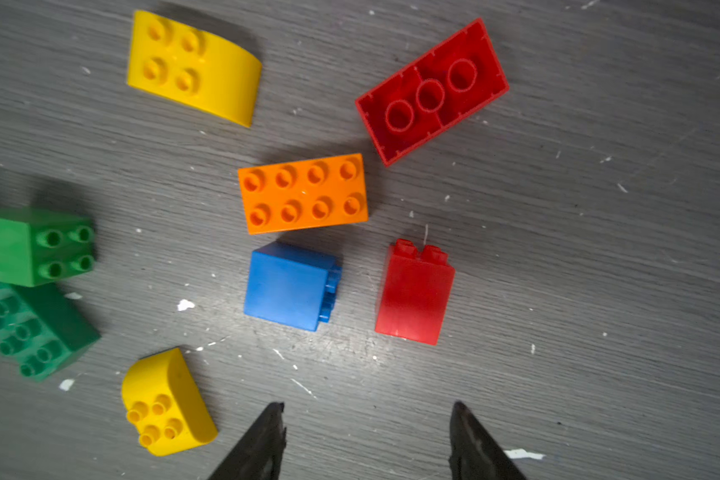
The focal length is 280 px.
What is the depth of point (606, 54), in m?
0.137
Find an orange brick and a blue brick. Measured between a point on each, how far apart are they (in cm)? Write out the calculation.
Orange brick: pixel (299, 195), depth: about 14.1 cm
Blue brick: pixel (294, 275), depth: about 13.6 cm
Gap in the image plane: about 3.7 cm
Depth gap = 14.1 - 13.6 = 0.5 cm
Straight-line distance = sqrt(gap in the image plane^2 + depth gap^2) = sqrt(3.7^2 + 0.5^2) = 3.7 cm
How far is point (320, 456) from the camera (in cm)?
18.9
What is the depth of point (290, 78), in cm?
14.8
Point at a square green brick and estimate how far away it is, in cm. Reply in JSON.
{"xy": [39, 328], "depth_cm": 16.2}
